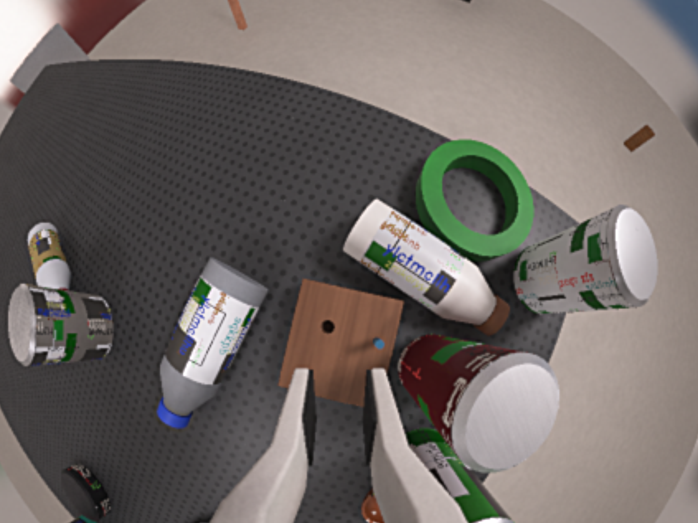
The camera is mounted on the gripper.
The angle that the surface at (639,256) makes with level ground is 0°.
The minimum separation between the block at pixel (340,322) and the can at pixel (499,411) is 10 mm.
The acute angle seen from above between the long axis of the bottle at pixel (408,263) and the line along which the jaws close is 34°.
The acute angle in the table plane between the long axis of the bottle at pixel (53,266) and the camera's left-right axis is 43°.
